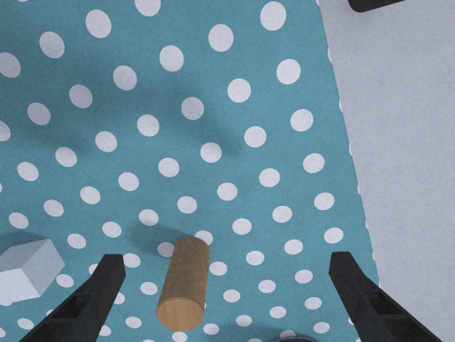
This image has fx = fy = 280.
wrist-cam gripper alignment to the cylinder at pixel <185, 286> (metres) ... left 0.029; down 0.053
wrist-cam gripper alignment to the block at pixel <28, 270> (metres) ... left 0.155; down 0.061
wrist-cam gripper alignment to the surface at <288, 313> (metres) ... right 0.061; down 0.141
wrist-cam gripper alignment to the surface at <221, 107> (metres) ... left 0.003; up 0.061
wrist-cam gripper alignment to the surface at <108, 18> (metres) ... left 0.075; up 0.117
